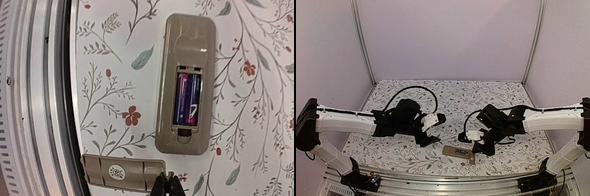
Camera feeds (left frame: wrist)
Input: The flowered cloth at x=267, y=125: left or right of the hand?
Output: right
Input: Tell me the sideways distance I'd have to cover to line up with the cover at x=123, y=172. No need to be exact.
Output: left by 1 inch
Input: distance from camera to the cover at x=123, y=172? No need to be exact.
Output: 4 inches
